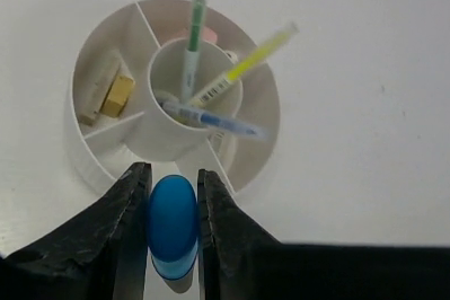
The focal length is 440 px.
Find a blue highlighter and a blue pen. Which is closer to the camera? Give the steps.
Blue highlighter: pixel (173, 195), depth ≈ 11.7 cm
Blue pen: pixel (197, 116), depth ≈ 27.3 cm
Depths: 11.7 < 27.3
Answer: blue highlighter
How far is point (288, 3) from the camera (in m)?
0.474
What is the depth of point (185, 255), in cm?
7.8
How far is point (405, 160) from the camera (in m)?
0.469
